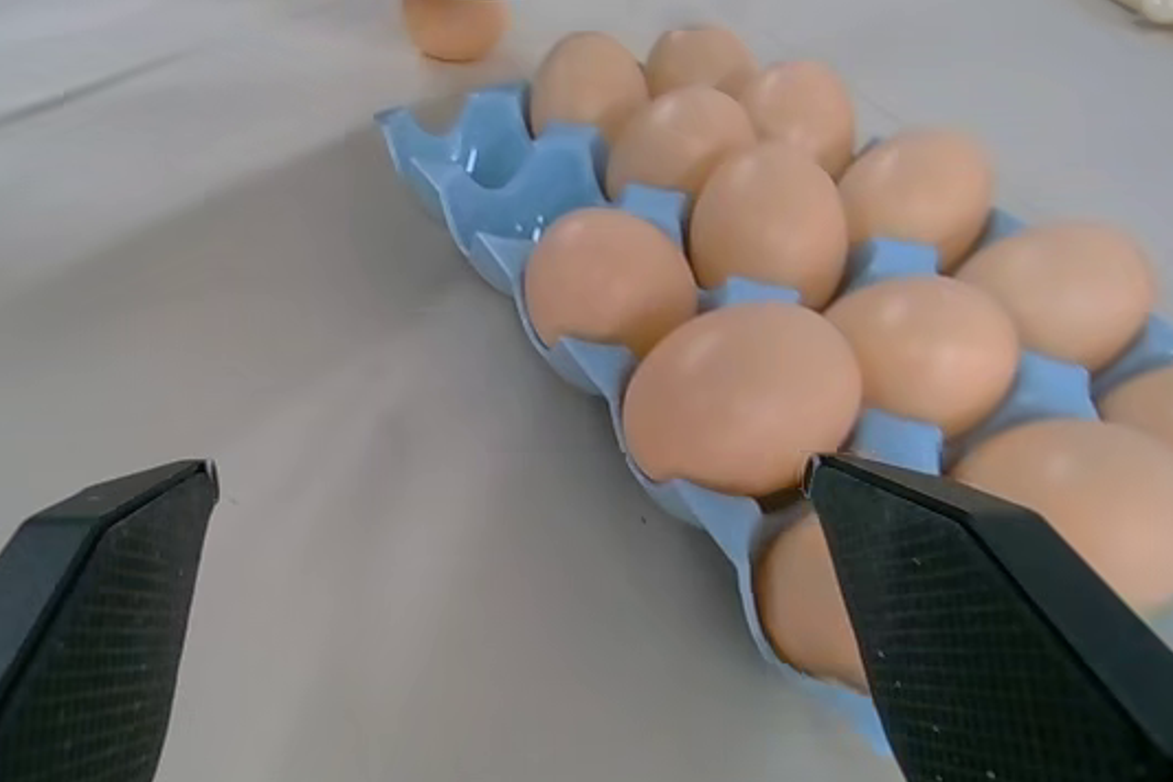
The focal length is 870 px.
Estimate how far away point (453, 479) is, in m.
0.218
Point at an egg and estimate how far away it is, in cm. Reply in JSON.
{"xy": [752, 389], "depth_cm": 18.4}
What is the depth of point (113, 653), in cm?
7.3
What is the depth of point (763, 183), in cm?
23.1
